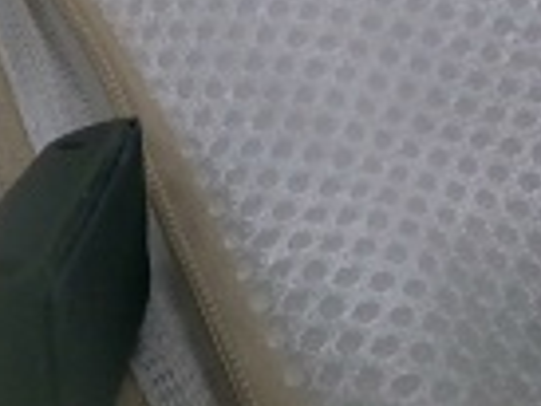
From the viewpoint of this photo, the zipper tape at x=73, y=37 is 4 in away.
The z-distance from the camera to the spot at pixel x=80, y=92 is 4 in.
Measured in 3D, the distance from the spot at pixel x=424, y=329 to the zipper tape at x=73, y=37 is 2 in.
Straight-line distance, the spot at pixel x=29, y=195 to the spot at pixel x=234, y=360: 1 in.
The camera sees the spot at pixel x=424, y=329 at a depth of 3 in.
